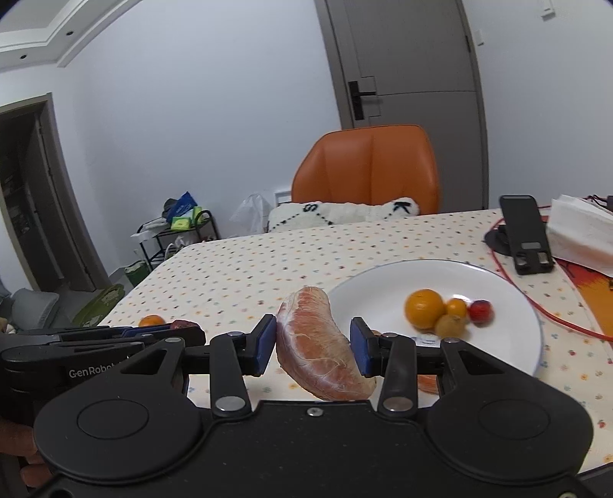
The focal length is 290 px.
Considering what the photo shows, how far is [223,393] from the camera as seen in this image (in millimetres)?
60

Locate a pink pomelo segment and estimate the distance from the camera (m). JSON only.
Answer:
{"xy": [322, 345], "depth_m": 0.114}

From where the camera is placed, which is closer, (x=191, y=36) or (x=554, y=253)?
(x=554, y=253)

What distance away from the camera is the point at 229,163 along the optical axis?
1.767 m

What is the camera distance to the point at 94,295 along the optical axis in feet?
7.165

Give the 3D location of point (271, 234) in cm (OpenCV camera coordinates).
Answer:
(-8.8, -3.8, 57.4)

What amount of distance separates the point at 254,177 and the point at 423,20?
146.4 centimetres

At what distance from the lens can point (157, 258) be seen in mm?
2134

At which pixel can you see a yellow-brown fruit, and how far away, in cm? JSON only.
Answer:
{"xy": [450, 326], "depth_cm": 22.0}

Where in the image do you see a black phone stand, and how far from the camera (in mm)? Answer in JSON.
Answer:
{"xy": [526, 238], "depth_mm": 302}

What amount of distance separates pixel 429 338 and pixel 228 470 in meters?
0.242

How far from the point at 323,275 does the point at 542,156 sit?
44.05 inches

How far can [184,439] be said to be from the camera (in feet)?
0.137

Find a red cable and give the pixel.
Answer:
[555, 318]

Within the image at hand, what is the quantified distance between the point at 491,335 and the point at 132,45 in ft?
8.346

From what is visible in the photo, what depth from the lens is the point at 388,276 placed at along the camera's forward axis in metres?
0.301

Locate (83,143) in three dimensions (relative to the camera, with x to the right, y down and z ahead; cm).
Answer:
(-211.5, -100.6, 181.8)

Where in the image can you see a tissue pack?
(578, 234)

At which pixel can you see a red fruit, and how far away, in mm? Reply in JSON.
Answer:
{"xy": [481, 310], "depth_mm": 228}

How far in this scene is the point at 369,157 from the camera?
81.5 cm

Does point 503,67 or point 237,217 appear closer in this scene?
point 503,67

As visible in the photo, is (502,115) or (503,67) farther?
(502,115)

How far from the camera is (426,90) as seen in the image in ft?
4.449
